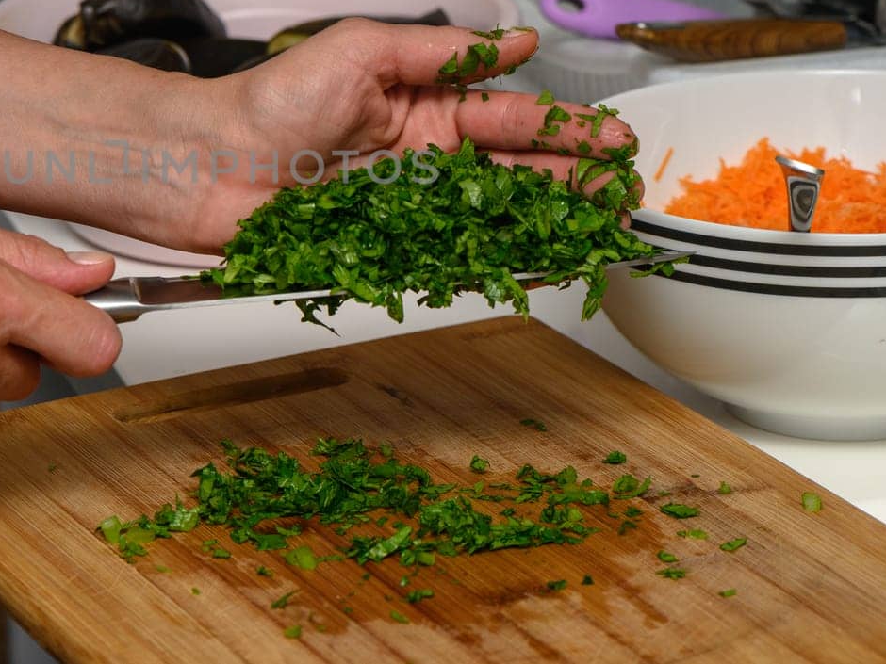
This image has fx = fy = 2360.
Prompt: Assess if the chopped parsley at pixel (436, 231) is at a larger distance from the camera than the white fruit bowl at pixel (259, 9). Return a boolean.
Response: False

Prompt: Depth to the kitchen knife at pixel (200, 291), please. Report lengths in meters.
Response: 0.904 meters.

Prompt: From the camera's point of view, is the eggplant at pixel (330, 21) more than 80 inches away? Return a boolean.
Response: False

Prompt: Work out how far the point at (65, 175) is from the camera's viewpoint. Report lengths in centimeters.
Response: 101.4 centimeters.

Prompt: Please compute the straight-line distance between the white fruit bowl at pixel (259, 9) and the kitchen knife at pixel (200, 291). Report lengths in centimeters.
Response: 43.5 centimeters.

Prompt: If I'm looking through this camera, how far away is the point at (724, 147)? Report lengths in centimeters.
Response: 104.4 centimeters.

